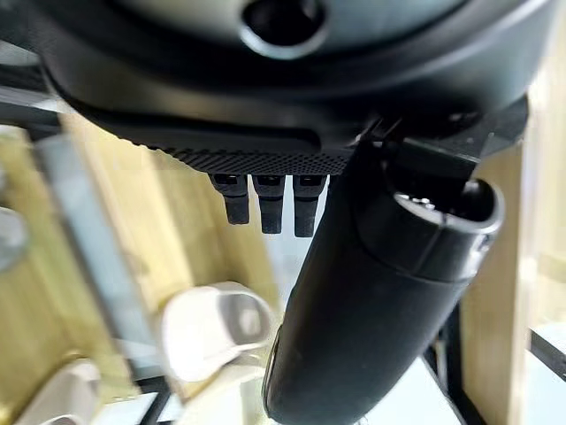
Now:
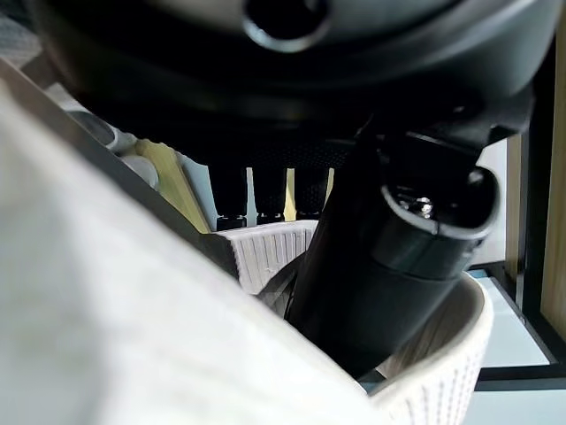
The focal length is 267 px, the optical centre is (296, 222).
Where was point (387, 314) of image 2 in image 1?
on the gripper
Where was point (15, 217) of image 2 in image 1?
out of view
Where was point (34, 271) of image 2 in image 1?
out of view
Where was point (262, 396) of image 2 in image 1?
out of view
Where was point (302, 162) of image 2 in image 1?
on the gripper
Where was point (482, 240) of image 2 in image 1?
on the gripper
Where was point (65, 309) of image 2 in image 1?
out of view
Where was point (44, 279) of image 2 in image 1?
out of view
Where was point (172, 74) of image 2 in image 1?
on the gripper
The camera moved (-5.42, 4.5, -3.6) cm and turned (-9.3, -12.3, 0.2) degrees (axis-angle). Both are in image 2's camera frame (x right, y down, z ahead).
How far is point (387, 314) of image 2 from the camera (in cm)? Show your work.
In image 1: it moves with the camera, so can't triangulate
Depth: about 7.2 cm
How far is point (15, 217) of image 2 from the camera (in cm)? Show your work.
In image 1: out of view, so can't triangulate
Depth: about 5.4 cm
